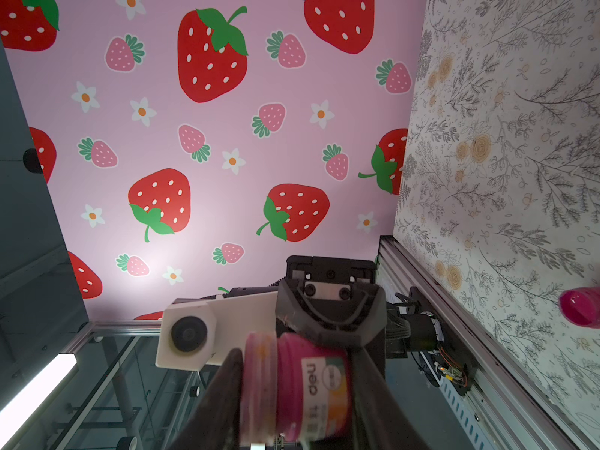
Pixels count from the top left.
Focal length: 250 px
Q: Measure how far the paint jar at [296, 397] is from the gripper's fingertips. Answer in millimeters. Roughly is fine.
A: approx 17 mm
